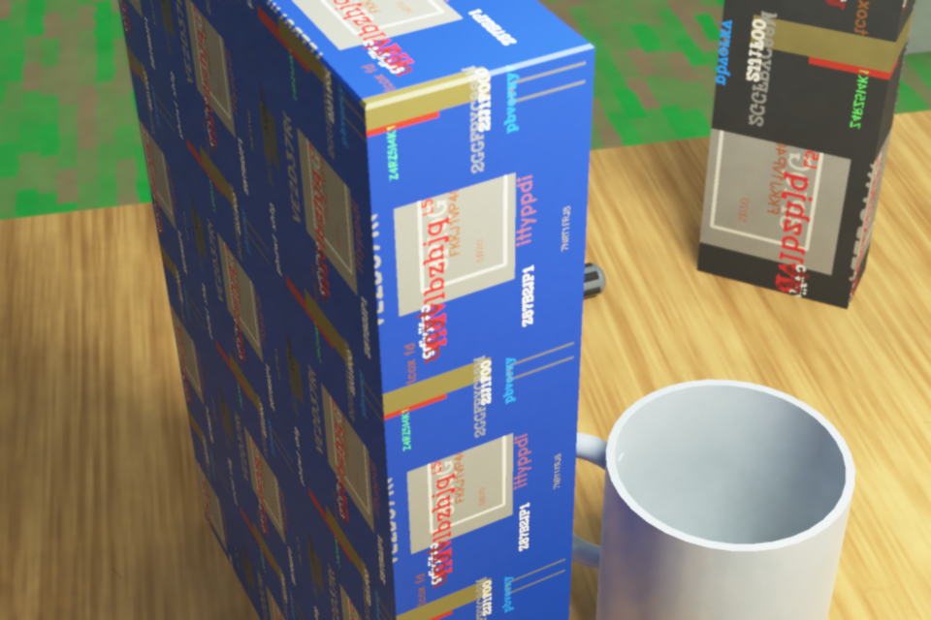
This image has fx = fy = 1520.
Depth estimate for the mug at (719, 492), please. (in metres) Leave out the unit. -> 0.626
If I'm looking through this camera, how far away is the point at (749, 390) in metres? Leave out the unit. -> 0.590
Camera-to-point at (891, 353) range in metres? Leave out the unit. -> 0.759
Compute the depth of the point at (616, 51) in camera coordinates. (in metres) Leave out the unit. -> 2.268
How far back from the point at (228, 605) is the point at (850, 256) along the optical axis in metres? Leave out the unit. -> 0.131
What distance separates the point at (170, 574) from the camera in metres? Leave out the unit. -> 0.649
